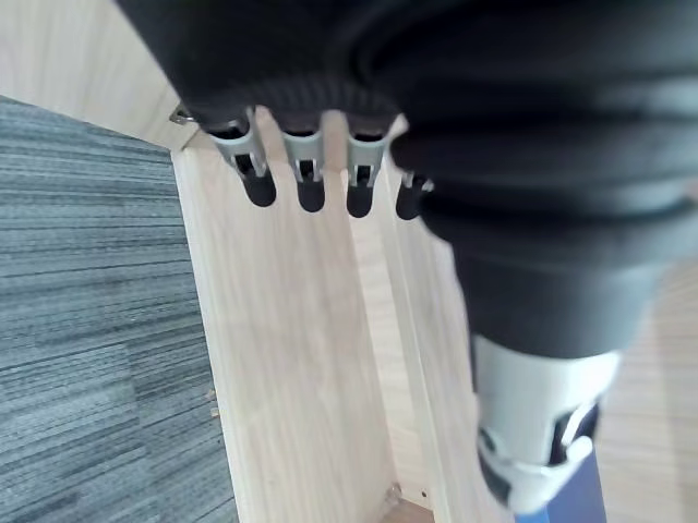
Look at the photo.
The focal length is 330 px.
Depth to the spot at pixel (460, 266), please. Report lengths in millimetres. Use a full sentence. Seen from the camera, the spot at pixel (460, 266) lies at a depth of 64 mm.
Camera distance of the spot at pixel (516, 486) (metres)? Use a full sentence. Looking through the camera, the spot at pixel (516, 486) is about 0.077 m away.
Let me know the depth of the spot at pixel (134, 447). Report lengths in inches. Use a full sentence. The depth of the spot at pixel (134, 447) is 19.4 in.
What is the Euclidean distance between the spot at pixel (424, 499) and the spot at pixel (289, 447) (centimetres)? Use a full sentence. Taking depth into account, the spot at pixel (424, 499) and the spot at pixel (289, 447) are 33.8 cm apart.
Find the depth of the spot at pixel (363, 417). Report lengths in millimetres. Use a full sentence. The camera is separated from the spot at pixel (363, 417) by 707 mm.
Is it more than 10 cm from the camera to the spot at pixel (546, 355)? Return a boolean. false
